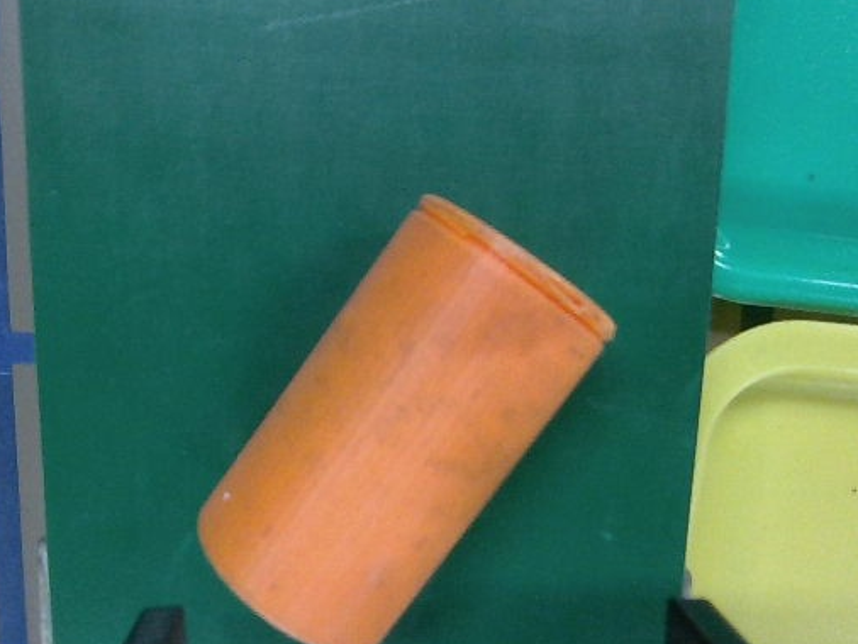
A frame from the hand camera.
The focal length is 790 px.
**Question:** To pick up the orange cylinder at column 458, row 346, how wide is it across (m)?
**Answer:** Probably around 0.044 meters.

**Question:** If I'm looking through this camera, how far away is the orange cylinder at column 458, row 346 (m)?
**Answer:** Looks like 0.135 meters.

**Question:** How long is the orange cylinder at column 458, row 346, as best you can tell (m)?
**Answer:** It's 0.080 meters long.

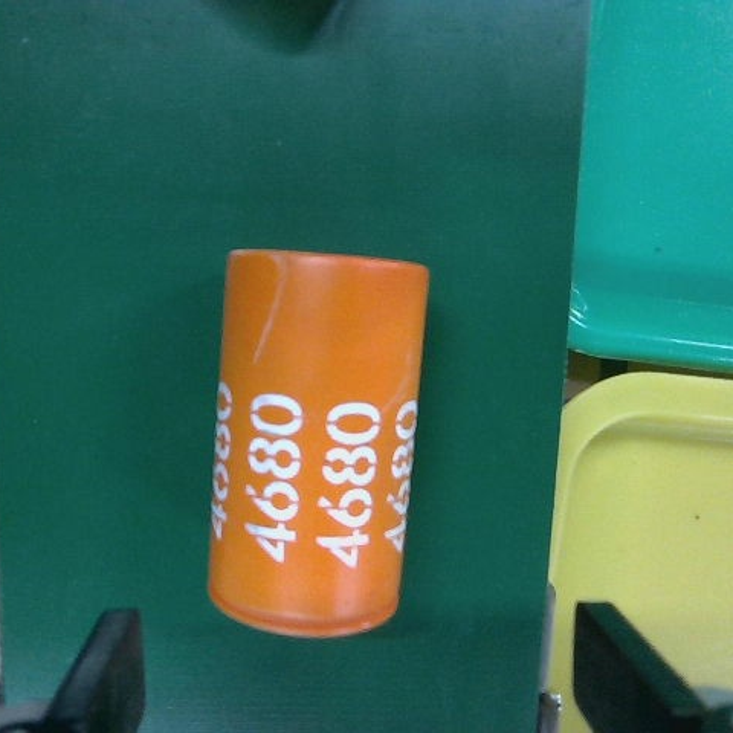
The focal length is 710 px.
**Question:** If I'm looking through this camera, how far away is the orange cylinder at column 322, row 329 (m)?
**Answer:** Looks like 0.139 meters.

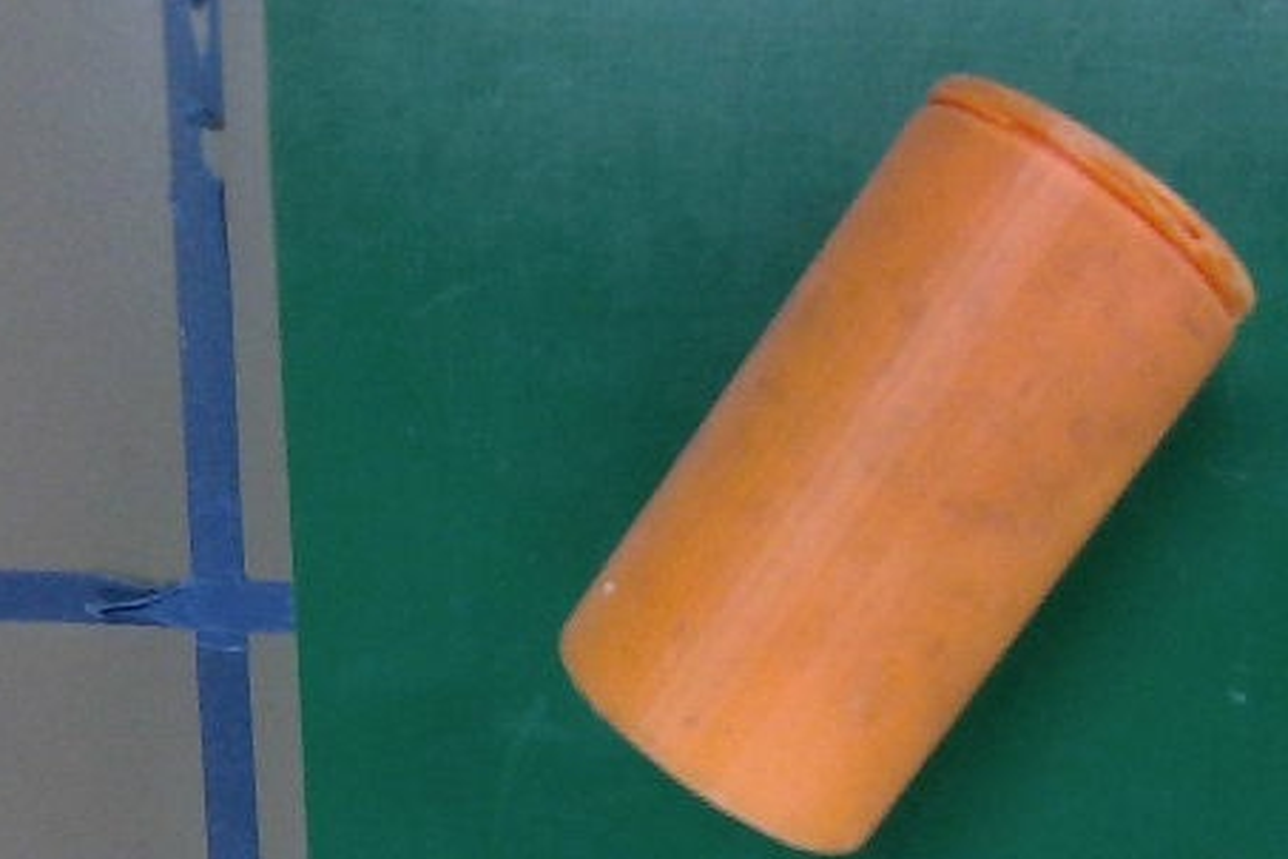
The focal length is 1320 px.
**Question:** If I'm looking through this camera, how far away is the orange cylinder at column 1016, row 308 (m)?
**Answer:** Looks like 0.133 meters.

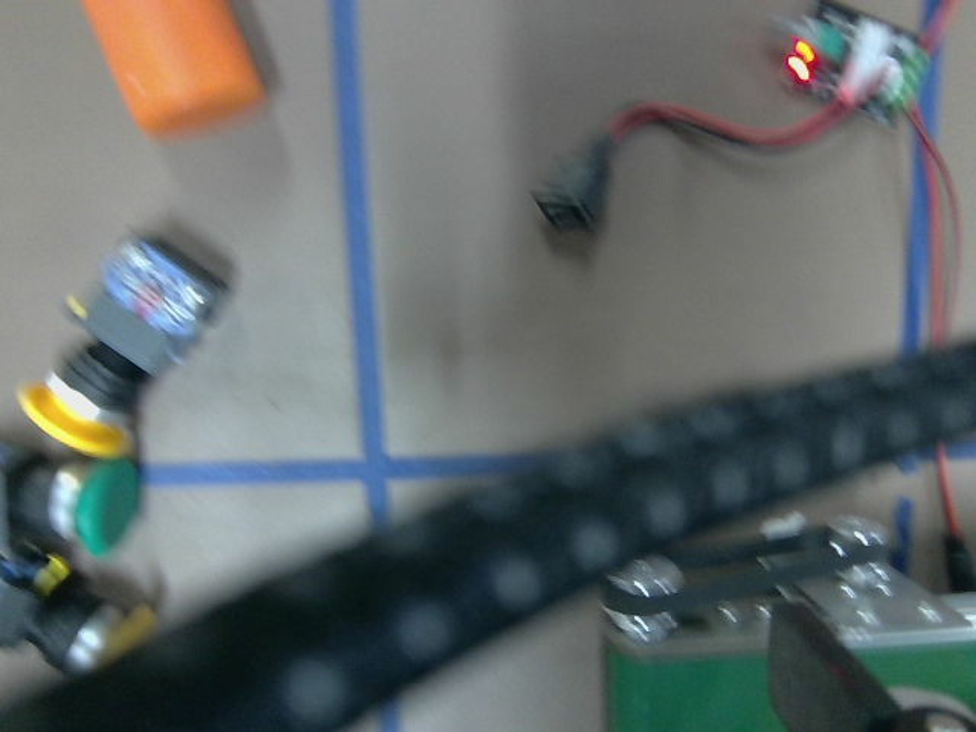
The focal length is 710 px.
**Question:** If I'm looking through this camera, how far away is the orange cylinder at column 202, row 77 (m)?
**Answer:** Looks like 0.266 meters.

